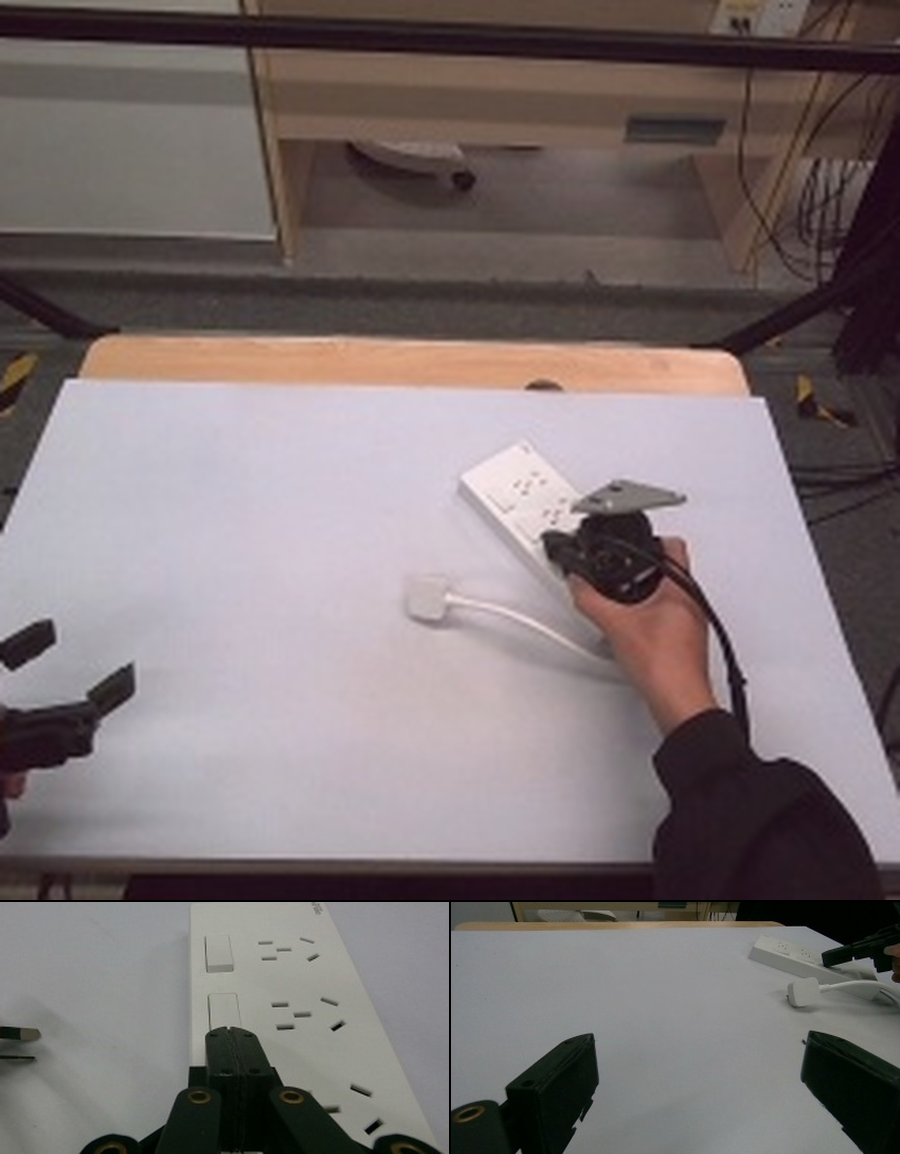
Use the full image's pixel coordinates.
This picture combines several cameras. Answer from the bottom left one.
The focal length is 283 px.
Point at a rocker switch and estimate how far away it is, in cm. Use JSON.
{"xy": [224, 1013], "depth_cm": 12.9}
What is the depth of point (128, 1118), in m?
0.129
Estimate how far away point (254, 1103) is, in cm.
7.7
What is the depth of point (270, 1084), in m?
0.076
